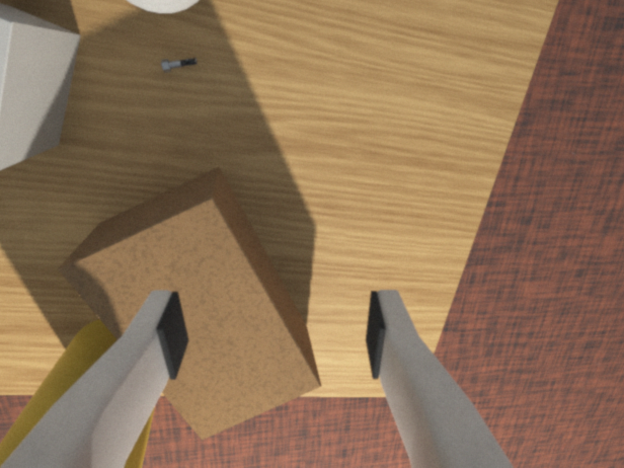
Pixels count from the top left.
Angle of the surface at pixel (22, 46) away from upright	0 deg
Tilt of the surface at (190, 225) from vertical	90 deg
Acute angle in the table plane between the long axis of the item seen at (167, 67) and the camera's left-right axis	8 deg
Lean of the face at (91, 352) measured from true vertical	3 deg
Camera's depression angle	64 deg
